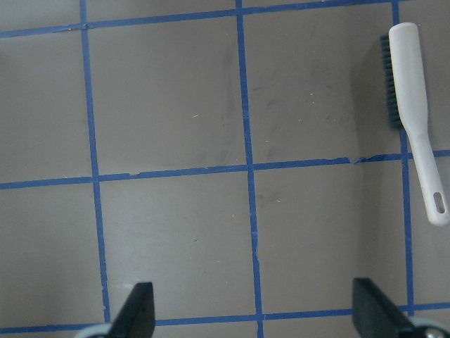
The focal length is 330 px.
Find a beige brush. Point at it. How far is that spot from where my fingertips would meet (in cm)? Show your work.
Where the fingertips would meet: pixel (250, 287), depth ≈ 16.0 cm
Beige brush: pixel (412, 106), depth ≈ 44.4 cm
Ahead = object depth − fingertip depth = 44.4 − 16.0 = 28.4 cm
Right of the fingertips ≈ 24.2 cm
Down from the fingertips ≈ -14.4 cm
Total distance = √(ahead² + right² + down²) = √(28.4² + 24.2² + (-14.4)²) = 40.0 cm
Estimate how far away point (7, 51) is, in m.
0.514
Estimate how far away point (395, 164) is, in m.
0.502
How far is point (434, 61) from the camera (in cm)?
49.2
